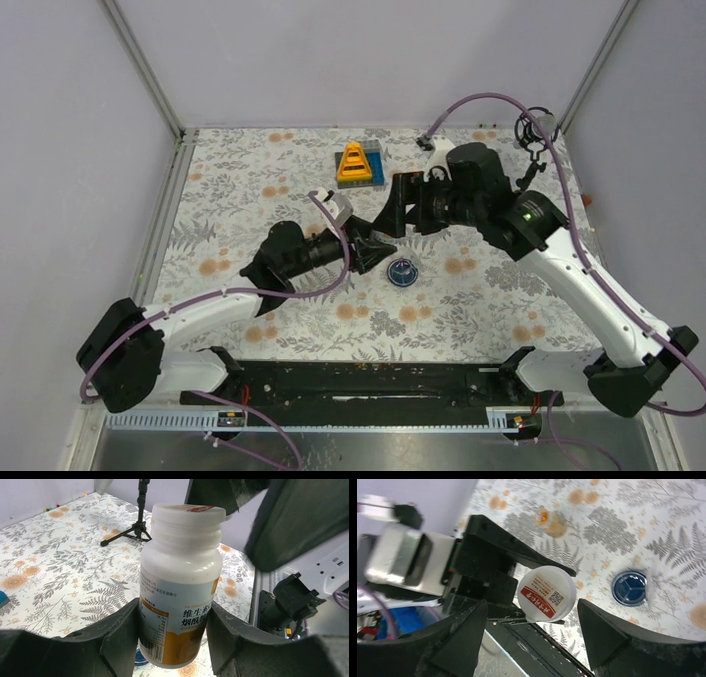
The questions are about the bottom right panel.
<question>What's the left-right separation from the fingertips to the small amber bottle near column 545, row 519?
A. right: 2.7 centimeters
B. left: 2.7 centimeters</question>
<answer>A</answer>
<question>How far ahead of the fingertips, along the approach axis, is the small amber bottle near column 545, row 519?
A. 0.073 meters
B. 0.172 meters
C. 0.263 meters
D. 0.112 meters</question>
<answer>C</answer>
